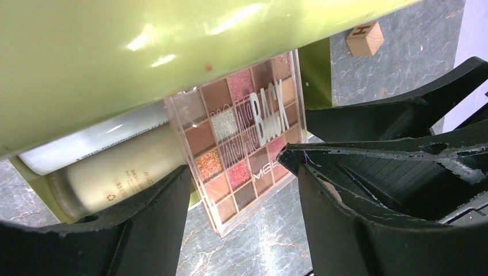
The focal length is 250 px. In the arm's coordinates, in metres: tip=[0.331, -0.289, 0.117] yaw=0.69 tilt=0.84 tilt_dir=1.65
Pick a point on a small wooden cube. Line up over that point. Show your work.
Small wooden cube: pixel (365, 39)
Spot straight below the gripper: (232, 163)
Offset right in the picture ≈ 0.219 m
Offset up in the picture ≈ 0.101 m
Picture right, in the arm's axes = (cos(yaw), sin(yaw)) = (cos(0.69), sin(0.69)) = (0.771, 0.637)
Picture up, in the arm's axes = (-sin(yaw), cos(yaw)) = (-0.637, 0.771)
Move = offset right * picture right + offset up * picture up = 0.219 * (0.771, 0.637) + 0.101 * (-0.637, 0.771) = (0.105, 0.217) m
Goal = tip + move = (0.331, -0.289) + (0.105, 0.217) = (0.436, -0.072) m
Distance to move = sqrt(0.105^2 + 0.217^2) = 0.241 m
Lined up before the move (within 0.02 m)? 0.241 >= 0.02, so no
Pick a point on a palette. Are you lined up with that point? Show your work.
Palette: pixel (236, 118)
Spot straight below the gripper: (232, 163)
Offset right in the picture ≈ 0.001 m
Offset up in the picture ≈ 0.029 m
Picture right, in the arm's axes = (cos(yaw), sin(yaw)) = (cos(0.69), sin(0.69)) = (0.771, 0.637)
Picture up, in the arm's axes = (-sin(yaw), cos(yaw)) = (-0.637, 0.771)
Move = offset right * picture right + offset up * picture up = 0.001 * (0.771, 0.637) + 0.029 * (-0.637, 0.771) = (-0.018, 0.023) m
Goal = tip + move = (0.331, -0.289) + (-0.018, 0.023) = (0.313, -0.266) m
Distance to move = sqrt((-0.018)^2 + 0.023^2) = 0.029 m
Lined up (within 0.02 m)? 0.029 >= 0.02, so no
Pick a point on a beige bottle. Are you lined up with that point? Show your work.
Beige bottle: pixel (112, 175)
Spot straight below the gripper: (232, 163)
Offset right in the picture ≈ -0.068 m
Offset up in the picture ≈ -0.006 m
Picture right, in the arm's axes = (cos(yaw), sin(yaw)) = (cos(0.69), sin(0.69)) = (0.771, 0.637)
Picture up, in the arm's axes = (-sin(yaw), cos(yaw)) = (-0.637, 0.771)
Move = offset right * picture right + offset up * picture up = -0.068 * (0.771, 0.637) + (-0.006) * (-0.637, 0.771) = (-0.049, -0.048) m
Goal = tip + move = (0.331, -0.289) + (-0.049, -0.048) = (0.282, -0.337) m
Distance to move = sqrt((-0.049)^2 + (-0.048)^2) = 0.069 m
Lined up (within 0.02 m)? 0.069 >= 0.02, so no
